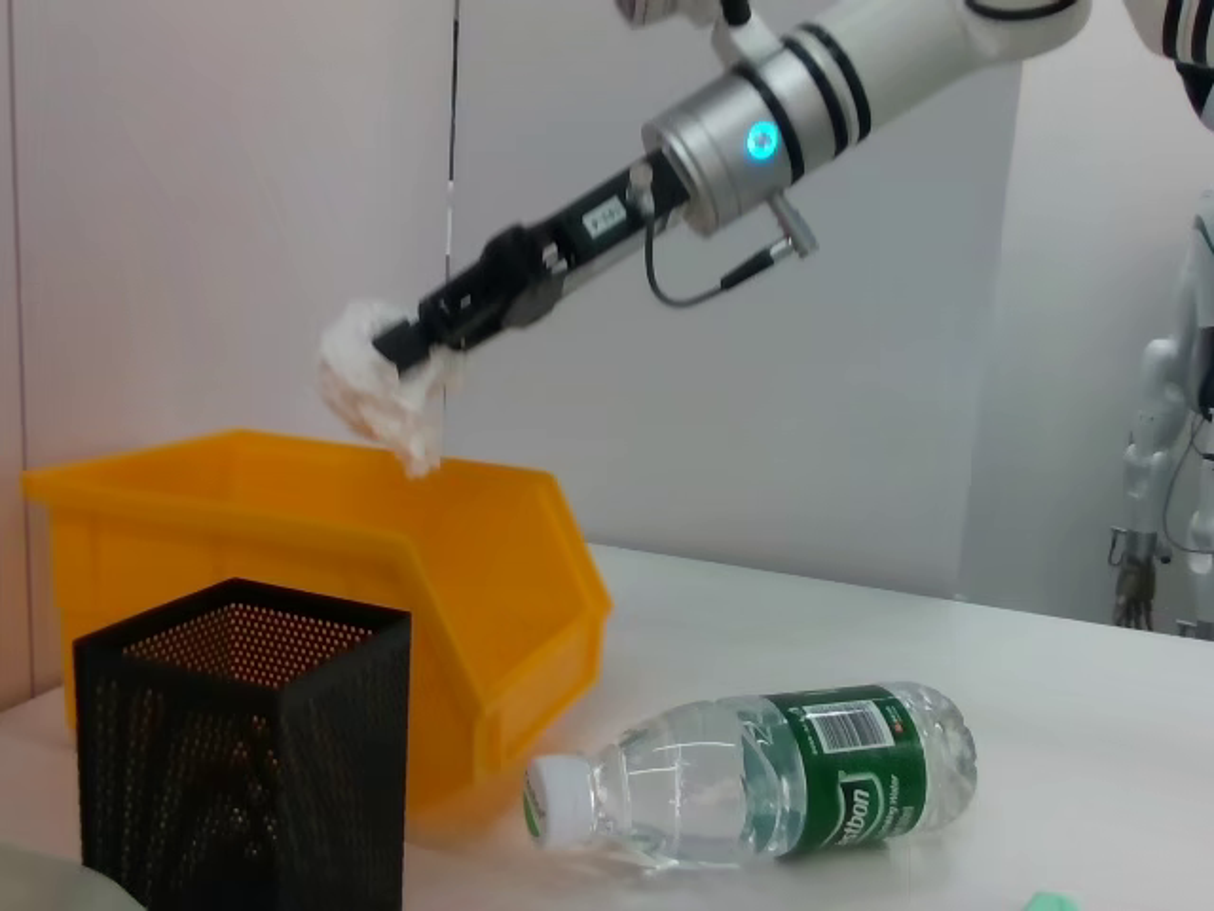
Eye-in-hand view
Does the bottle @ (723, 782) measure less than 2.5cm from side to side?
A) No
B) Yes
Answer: A
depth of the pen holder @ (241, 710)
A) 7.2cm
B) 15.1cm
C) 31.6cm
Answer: C
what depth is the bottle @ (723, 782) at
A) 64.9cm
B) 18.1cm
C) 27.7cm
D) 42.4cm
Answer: D
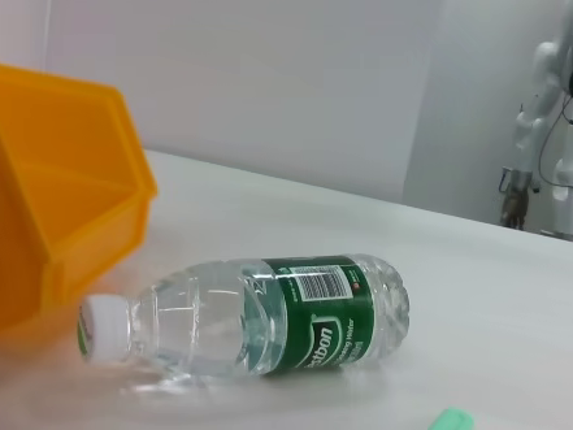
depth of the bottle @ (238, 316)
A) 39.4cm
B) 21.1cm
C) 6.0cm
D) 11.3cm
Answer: A
